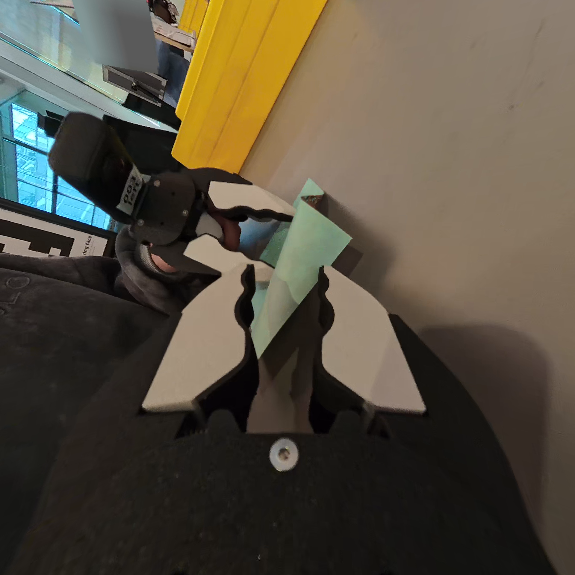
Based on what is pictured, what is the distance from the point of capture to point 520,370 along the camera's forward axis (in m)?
0.093

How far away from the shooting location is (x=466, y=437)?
56mm

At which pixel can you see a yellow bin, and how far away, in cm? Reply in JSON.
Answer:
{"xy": [242, 78], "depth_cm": 31.4}

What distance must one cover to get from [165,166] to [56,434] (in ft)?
4.191

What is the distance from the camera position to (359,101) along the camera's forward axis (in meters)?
0.203

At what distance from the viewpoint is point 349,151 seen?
0.660ft

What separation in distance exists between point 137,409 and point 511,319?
135 mm

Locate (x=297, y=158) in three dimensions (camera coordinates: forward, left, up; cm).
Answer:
(26.6, -1.1, 14.2)

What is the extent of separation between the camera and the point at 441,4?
0.160 m

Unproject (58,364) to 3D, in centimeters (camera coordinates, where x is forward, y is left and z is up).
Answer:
(28.1, 26.7, -8.9)

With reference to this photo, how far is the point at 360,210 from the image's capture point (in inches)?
6.97

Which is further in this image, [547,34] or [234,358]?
[547,34]

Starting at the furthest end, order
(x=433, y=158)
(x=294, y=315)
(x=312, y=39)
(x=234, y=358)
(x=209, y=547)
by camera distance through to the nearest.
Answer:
1. (x=312, y=39)
2. (x=294, y=315)
3. (x=433, y=158)
4. (x=234, y=358)
5. (x=209, y=547)

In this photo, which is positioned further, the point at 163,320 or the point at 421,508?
the point at 163,320

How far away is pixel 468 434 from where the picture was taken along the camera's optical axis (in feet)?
0.186

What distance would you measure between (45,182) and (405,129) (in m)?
6.257

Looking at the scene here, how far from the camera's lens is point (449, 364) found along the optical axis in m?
0.112

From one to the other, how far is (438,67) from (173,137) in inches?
60.82
